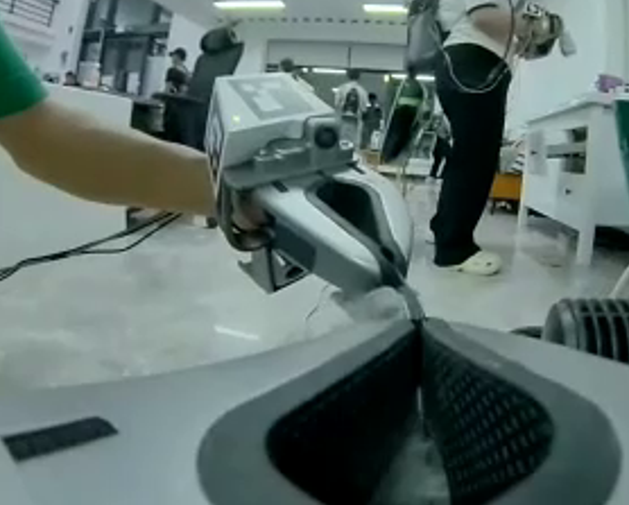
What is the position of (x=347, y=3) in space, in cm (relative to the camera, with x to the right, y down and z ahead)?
(27.5, -346.5, 399.4)

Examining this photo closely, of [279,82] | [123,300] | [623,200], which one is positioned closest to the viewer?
[279,82]

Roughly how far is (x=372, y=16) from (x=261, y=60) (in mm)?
1945

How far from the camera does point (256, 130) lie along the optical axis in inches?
8.33

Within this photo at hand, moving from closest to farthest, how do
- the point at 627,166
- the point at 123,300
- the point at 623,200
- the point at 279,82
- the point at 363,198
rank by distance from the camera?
the point at 363,198 → the point at 279,82 → the point at 627,166 → the point at 123,300 → the point at 623,200

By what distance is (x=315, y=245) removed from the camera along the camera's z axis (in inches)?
7.11

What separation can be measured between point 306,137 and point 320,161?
19 millimetres

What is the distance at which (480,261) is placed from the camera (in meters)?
1.255

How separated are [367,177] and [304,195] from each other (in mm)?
47

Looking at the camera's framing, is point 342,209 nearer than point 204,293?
Yes

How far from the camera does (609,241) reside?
1.583 m

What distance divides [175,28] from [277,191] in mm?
6645

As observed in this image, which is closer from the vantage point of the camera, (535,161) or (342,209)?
(342,209)

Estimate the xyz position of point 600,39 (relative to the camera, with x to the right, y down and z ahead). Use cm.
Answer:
(189.5, -136.9, 143.4)

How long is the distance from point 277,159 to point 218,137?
0.045m

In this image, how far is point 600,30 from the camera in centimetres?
141.9

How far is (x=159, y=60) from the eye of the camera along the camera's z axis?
5424mm

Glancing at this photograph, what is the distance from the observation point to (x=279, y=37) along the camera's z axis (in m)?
4.782

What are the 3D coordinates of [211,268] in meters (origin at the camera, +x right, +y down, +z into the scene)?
(-0.367, 0.062, 1.289)

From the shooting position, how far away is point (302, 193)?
20.6 centimetres

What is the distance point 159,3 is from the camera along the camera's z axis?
4580 mm

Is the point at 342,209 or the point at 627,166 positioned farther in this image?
the point at 627,166

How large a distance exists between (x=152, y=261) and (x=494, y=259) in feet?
4.272
